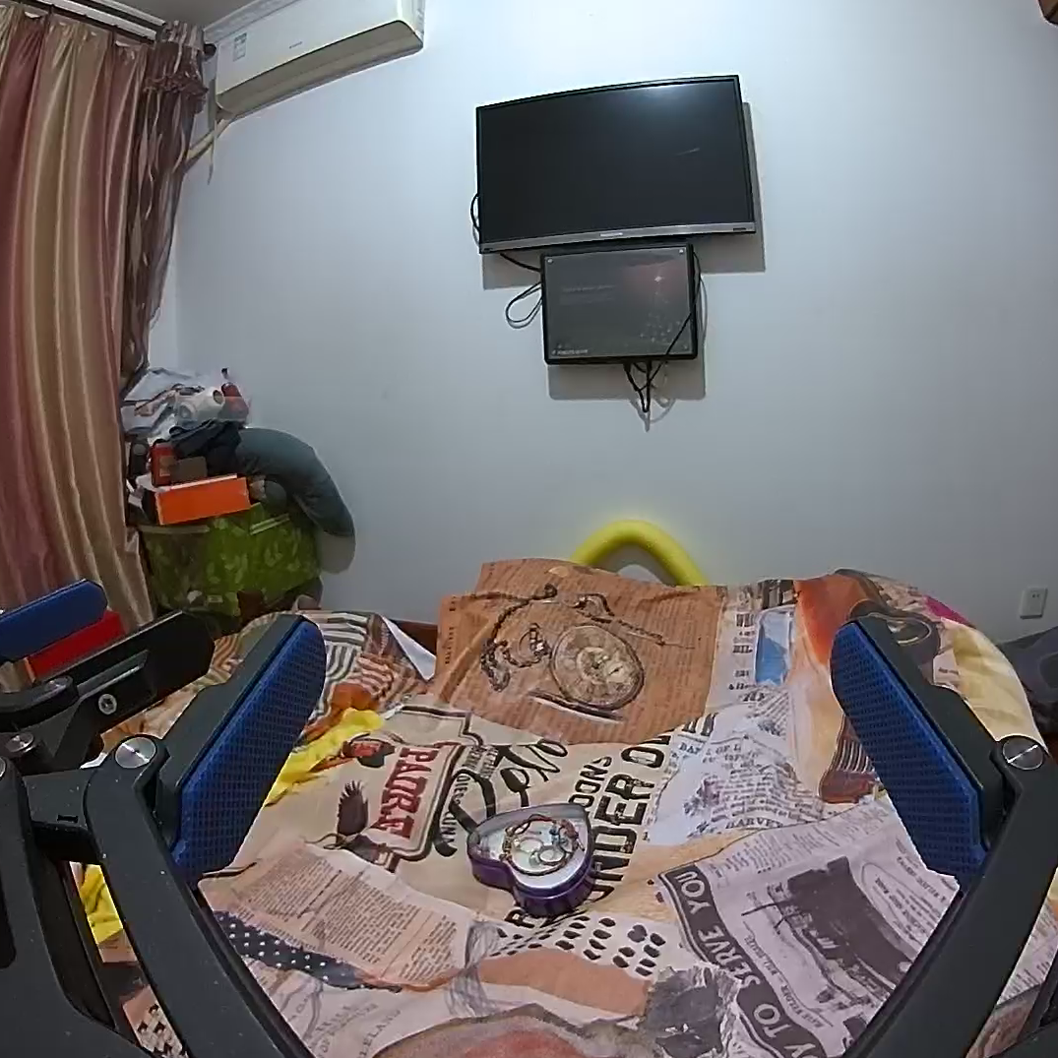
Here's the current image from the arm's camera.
To bring the air conditioner toward the dark wall-mounted TV, should the gripper drag it leftward in the image?
no
If a crop box centered on the air conditioner were slid until it was centered on the dark wall-mounted TV, would it slide right or left?
right
